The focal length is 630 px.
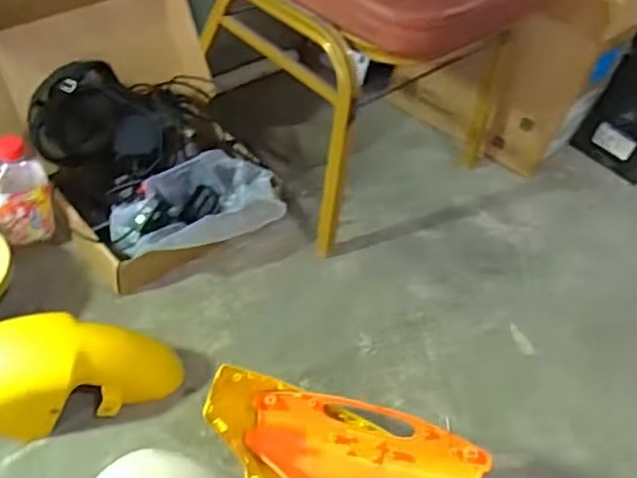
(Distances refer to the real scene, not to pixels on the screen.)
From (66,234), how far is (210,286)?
0.270 m

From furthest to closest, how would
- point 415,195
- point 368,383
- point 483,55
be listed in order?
point 415,195 → point 483,55 → point 368,383

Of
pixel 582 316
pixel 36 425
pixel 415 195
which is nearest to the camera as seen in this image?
pixel 36 425

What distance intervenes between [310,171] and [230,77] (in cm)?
31.7

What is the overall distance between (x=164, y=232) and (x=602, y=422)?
2.447ft

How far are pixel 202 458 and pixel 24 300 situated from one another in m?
0.411

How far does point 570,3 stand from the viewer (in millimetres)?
1165

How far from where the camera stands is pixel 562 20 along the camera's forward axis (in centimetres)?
119.1

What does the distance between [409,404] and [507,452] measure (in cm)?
15.4

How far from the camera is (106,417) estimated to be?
85.5 cm

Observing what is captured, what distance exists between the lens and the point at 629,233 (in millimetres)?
1333

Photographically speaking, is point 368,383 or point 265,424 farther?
point 368,383

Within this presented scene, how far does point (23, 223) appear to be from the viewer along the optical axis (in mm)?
1001

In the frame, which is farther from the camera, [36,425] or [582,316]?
[582,316]

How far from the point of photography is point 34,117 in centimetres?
103.4

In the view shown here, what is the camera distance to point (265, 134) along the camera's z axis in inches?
55.43

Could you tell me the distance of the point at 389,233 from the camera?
1253 mm

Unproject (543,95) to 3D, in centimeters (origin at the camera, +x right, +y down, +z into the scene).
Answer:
(42.8, -27.7, 132.1)

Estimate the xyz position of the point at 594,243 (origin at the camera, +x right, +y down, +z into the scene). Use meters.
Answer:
(0.538, 0.010, 1.360)

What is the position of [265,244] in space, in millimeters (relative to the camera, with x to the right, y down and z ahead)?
(-100, 11, 1154)

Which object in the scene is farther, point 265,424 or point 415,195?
point 415,195

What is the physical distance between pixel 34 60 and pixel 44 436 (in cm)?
63.7

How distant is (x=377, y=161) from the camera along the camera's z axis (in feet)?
4.727
